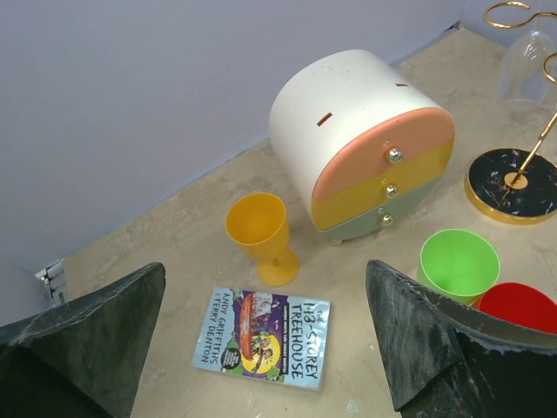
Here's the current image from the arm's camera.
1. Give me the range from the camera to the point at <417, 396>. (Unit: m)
0.094
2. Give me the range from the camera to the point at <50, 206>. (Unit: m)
0.618
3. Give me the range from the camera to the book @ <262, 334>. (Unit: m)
0.520
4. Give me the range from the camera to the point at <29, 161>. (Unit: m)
0.549
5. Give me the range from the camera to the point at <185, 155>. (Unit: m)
0.707
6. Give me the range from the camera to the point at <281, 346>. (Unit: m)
0.505
